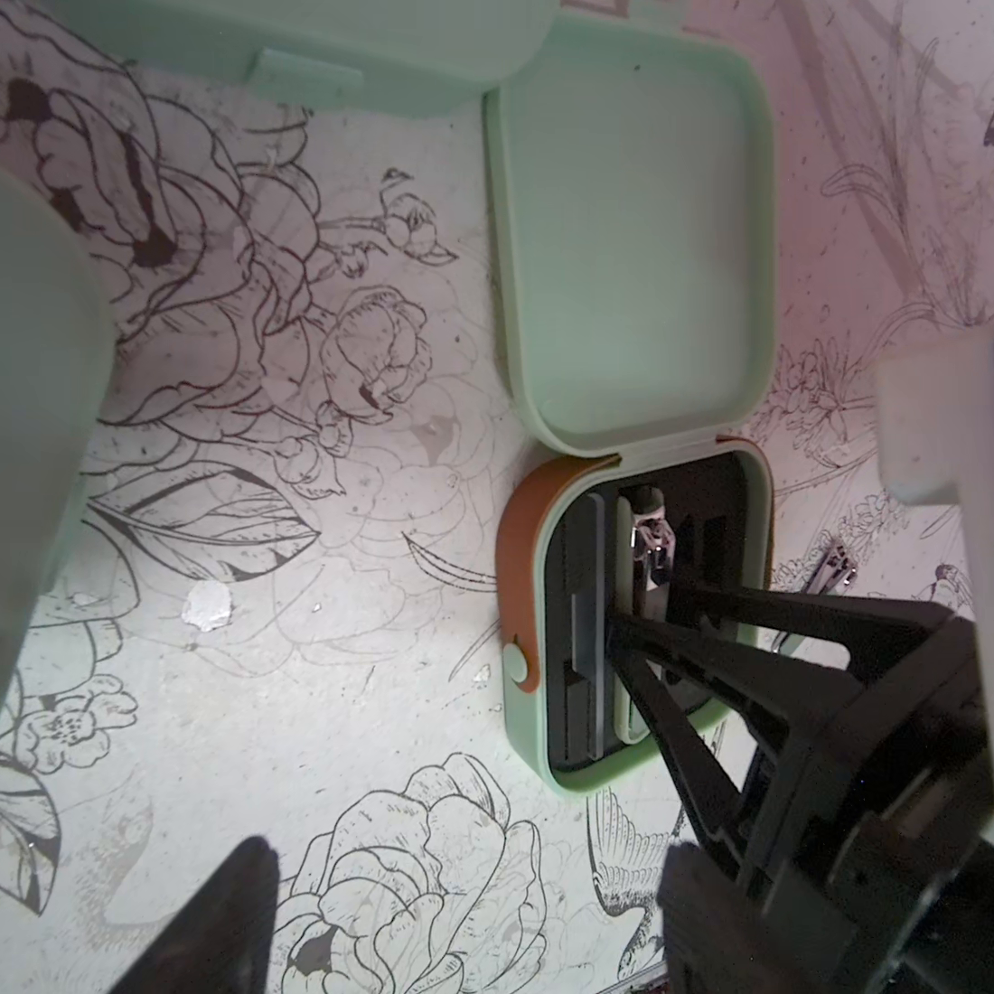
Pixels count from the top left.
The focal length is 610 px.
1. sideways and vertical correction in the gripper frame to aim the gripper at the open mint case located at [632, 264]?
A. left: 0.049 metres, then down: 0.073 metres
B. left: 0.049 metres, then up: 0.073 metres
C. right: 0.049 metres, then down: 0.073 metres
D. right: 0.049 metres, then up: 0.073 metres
D
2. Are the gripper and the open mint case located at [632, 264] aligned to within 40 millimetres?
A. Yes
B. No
B
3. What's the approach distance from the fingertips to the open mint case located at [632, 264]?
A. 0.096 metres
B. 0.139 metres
B
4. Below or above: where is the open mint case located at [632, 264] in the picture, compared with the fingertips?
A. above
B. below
A
